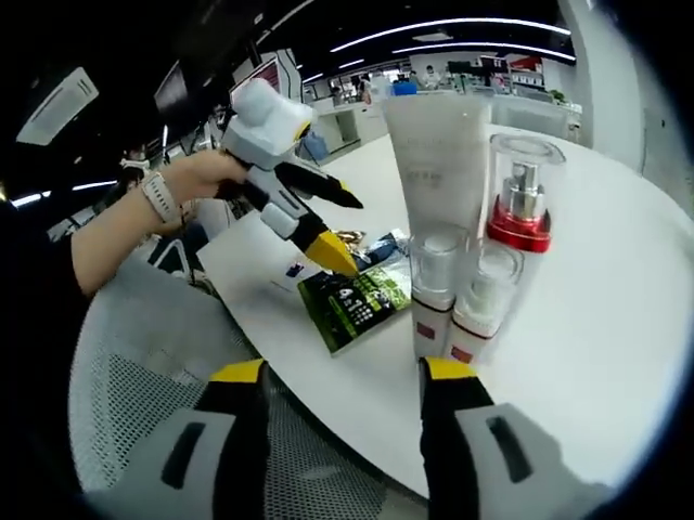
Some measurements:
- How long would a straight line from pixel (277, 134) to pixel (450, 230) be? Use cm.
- Measured in 3D, the distance from pixel (277, 134) to pixel (450, 230) is 15.6 cm.
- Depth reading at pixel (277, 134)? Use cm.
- Pixel (277, 134) is at a depth of 16.8 cm.
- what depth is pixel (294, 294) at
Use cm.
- The depth of pixel (294, 294) is 27.8 cm.
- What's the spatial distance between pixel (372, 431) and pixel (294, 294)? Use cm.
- Pixel (372, 431) and pixel (294, 294) sit about 18.5 cm from each other.
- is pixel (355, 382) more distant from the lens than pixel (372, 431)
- yes
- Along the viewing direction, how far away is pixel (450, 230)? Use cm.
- The distance between the lens and pixel (450, 230) is 11.1 cm.
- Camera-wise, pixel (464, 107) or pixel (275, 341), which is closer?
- Of pixel (464, 107) and pixel (275, 341), nearest the camera position is pixel (464, 107).
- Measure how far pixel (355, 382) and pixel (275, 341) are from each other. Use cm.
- The direct distance between pixel (355, 382) and pixel (275, 341) works out to 10.1 cm.
